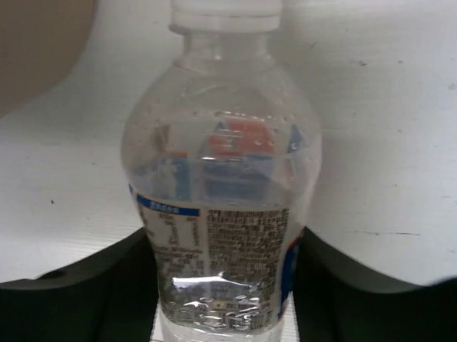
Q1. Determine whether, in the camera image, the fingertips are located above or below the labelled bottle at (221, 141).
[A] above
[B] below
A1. [B] below

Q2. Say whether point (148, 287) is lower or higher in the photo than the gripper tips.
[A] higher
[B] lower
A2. [B] lower

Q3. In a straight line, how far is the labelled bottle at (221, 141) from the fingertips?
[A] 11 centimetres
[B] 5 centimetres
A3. [B] 5 centimetres

